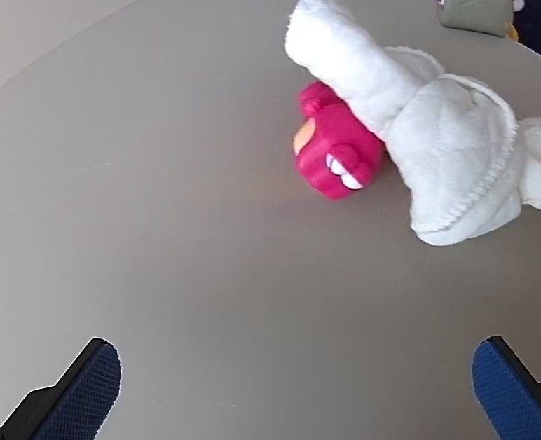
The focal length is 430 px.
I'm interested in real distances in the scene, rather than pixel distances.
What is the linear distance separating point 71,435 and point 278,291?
0.11 meters

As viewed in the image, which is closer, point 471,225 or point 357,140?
point 471,225

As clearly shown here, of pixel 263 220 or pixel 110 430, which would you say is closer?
pixel 110 430

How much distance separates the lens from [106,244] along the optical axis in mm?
192

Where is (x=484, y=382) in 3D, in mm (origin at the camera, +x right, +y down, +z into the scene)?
(55, 42, 97)

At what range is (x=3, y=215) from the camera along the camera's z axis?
202 millimetres

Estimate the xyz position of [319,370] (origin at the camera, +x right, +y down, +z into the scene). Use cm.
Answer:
(1.8, 5.8, 15.9)

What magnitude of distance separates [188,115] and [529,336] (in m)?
0.21

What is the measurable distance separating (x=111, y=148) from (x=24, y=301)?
0.09 m

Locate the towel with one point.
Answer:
(438, 130)

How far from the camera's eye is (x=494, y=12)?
0.27m

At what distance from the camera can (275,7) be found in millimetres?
302

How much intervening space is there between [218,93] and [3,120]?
0.488 feet

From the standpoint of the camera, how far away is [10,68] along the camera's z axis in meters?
0.27

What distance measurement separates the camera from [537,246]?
186 mm

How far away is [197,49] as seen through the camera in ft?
0.89

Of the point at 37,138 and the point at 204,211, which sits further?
the point at 37,138

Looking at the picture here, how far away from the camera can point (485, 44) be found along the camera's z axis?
11.04 inches

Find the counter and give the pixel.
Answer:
(228,291)
